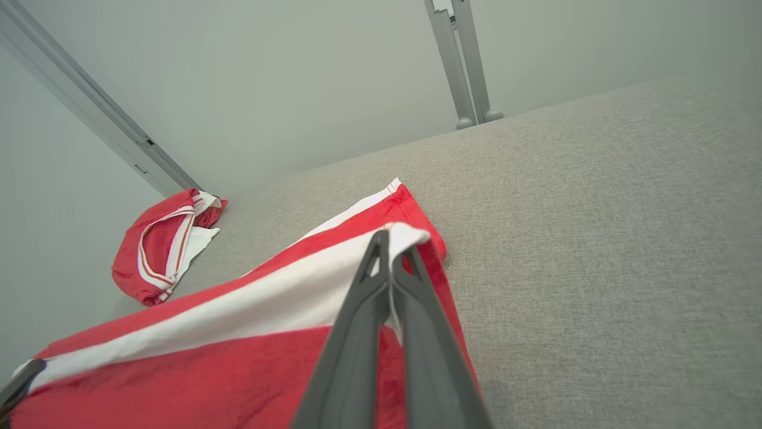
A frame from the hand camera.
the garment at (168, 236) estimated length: 19.9 cm
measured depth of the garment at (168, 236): 48.5 cm
